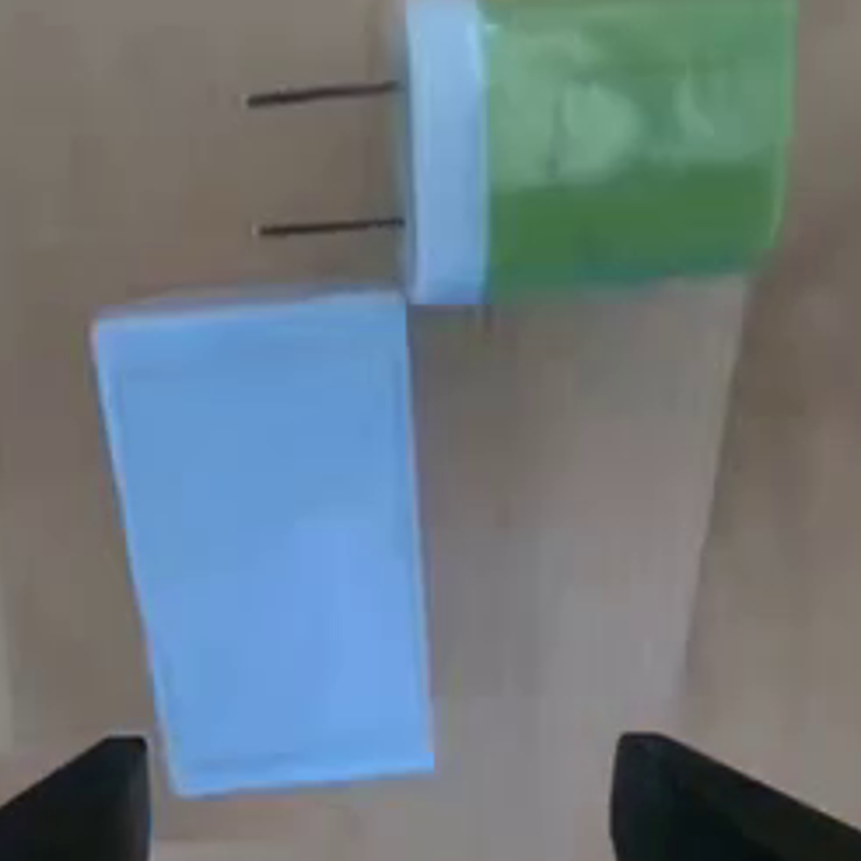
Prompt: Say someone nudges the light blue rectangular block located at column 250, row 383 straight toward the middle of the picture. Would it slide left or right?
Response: right

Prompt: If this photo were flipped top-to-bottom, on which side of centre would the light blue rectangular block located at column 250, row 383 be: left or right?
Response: left

